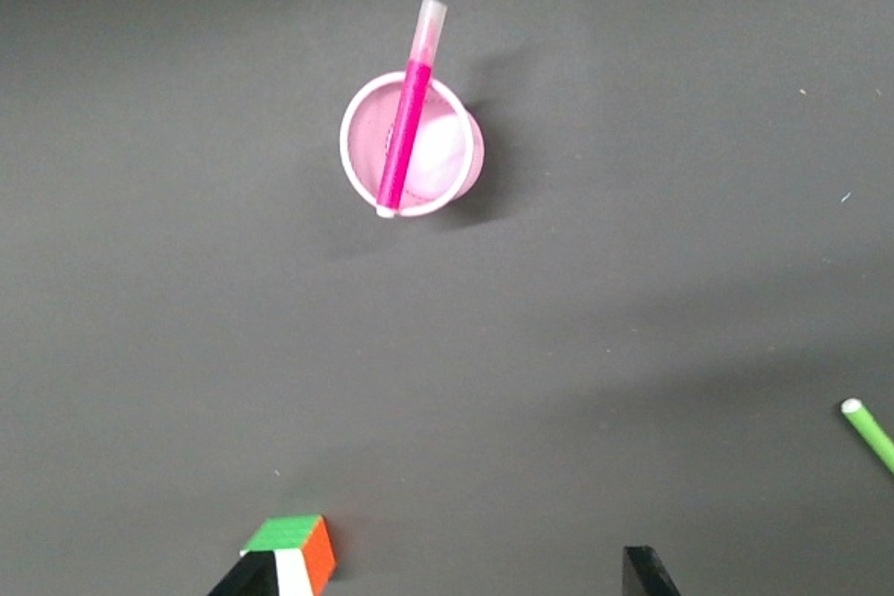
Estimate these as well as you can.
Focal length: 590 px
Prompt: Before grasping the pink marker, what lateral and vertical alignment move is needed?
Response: 1.7 in left, then 7.9 in up

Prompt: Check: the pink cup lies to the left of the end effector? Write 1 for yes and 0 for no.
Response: 1

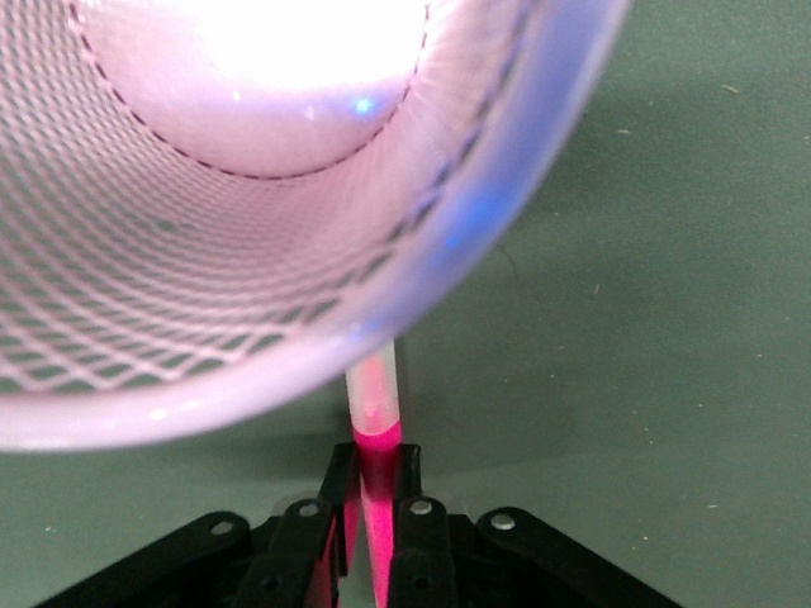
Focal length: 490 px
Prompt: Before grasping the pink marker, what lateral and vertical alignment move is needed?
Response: 0.0 in left, then 1.7 in up

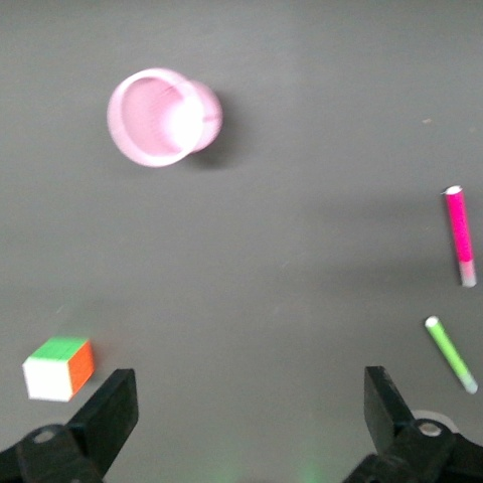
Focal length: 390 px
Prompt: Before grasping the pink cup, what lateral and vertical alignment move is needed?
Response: 5.0 in left, then 7.6 in up

